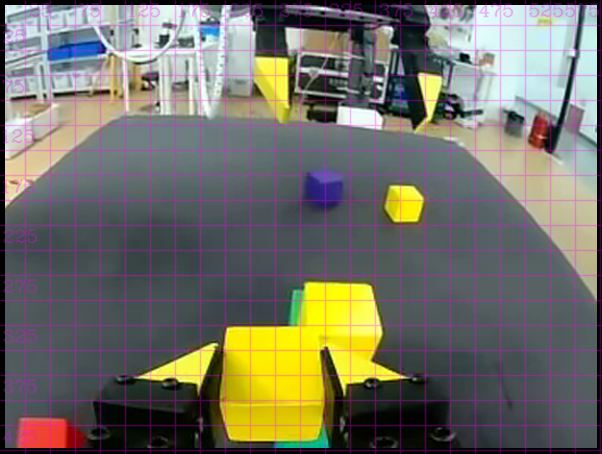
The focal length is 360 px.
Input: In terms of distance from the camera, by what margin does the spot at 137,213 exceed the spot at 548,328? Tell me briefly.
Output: Just about 9.0 centimetres.
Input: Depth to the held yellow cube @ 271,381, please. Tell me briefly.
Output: 9.4 centimetres.
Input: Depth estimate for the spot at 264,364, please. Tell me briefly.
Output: About 9.9 centimetres.
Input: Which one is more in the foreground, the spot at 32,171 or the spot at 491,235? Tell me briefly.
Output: Closer: the spot at 491,235
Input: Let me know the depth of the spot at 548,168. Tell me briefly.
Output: The depth is 295.1 centimetres.
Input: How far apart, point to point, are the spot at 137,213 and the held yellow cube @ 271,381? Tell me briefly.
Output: Estimated: 29.8 centimetres.
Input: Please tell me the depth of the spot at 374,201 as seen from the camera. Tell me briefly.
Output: About 40.7 centimetres.
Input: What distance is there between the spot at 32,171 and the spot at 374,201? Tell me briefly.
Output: approx 248.9 centimetres
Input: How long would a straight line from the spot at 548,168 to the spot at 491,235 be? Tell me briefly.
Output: Straight line: 350.1 centimetres.
